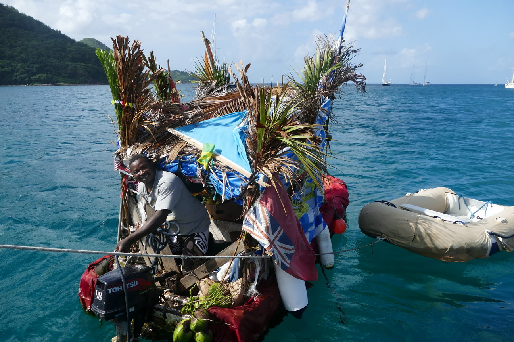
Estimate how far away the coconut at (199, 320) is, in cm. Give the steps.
Edge pixels: (199, 308), (199, 332)
Actual size: about 28.0 cm
Size in the image = 332 - 308 = 24 px
Focal length: about 350 px
Distance = focal length * actual size / size in the image = 350 * 28.0 / 24 = 408.3 cm
